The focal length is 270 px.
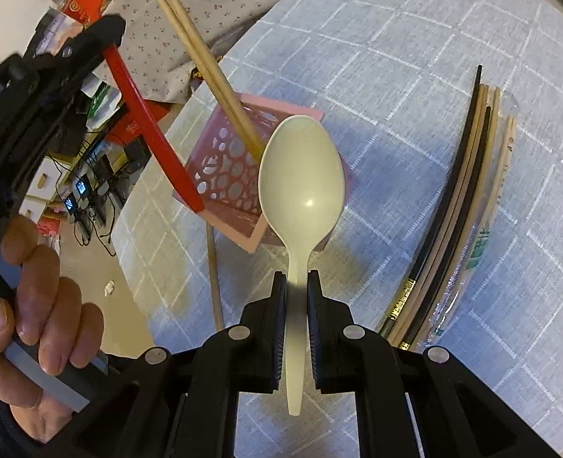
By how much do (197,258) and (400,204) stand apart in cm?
20.9

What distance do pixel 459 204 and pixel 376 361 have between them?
0.15 meters

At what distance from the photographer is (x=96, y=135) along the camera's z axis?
0.75 m

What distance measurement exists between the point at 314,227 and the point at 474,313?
144 millimetres

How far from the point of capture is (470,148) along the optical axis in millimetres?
163

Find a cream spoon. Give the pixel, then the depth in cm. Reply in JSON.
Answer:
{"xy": [299, 183], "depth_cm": 10.7}

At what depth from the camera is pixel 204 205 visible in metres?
0.15

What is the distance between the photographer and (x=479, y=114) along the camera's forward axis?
15.9 cm

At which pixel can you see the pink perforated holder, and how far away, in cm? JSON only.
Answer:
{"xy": [231, 152], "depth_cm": 17.3}

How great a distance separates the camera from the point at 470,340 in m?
0.15

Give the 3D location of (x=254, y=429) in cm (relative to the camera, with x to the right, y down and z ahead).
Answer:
(-3.1, 20.6, 22.1)

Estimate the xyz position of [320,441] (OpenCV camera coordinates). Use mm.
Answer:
(31, 193, 189)

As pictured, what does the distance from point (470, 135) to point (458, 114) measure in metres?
0.02

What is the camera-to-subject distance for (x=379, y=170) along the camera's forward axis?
201 mm

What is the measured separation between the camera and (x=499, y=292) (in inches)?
5.63

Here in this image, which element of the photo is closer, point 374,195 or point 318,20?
point 374,195

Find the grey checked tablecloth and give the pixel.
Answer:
(543, 187)

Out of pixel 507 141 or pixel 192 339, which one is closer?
pixel 507 141

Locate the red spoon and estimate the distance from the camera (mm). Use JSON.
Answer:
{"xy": [143, 126], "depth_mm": 120}

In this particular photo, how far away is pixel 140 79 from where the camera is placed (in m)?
0.55

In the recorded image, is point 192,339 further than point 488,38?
Yes
